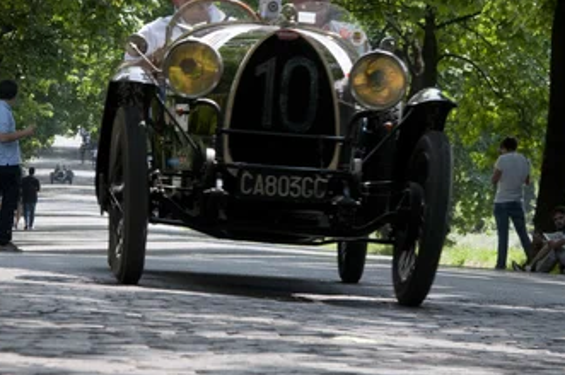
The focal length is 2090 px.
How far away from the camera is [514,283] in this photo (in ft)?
59.8

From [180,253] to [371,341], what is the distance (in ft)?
46.6

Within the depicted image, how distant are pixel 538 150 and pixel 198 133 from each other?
111 feet

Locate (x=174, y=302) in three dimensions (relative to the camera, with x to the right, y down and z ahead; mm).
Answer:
(-570, 611, 11113)

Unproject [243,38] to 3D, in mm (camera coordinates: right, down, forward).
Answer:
(-241, -917, 12841)

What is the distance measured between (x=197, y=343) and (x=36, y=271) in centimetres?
580

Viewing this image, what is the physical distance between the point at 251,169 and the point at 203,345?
4042 millimetres

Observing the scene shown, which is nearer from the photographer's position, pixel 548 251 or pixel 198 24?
pixel 198 24

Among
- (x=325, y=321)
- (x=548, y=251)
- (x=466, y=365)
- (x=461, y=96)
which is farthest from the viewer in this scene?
(x=461, y=96)

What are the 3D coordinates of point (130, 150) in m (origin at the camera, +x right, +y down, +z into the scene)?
(-0.89, -0.21, 12.25)

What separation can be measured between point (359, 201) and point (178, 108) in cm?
127

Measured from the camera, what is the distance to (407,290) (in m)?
12.3

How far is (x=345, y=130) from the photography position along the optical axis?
12.8 metres

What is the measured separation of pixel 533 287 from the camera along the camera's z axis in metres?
17.6

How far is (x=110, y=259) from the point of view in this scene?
548 inches

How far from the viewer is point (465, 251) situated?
41.2 m

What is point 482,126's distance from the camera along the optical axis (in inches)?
1865

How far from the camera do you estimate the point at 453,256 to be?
36.9 meters

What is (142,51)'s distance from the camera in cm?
1342

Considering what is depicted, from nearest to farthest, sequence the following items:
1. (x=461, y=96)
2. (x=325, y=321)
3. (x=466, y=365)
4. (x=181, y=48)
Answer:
(x=466, y=365) < (x=325, y=321) < (x=181, y=48) < (x=461, y=96)

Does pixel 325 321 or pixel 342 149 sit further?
pixel 342 149

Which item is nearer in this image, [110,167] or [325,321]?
[325,321]

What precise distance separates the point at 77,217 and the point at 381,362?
4641 centimetres
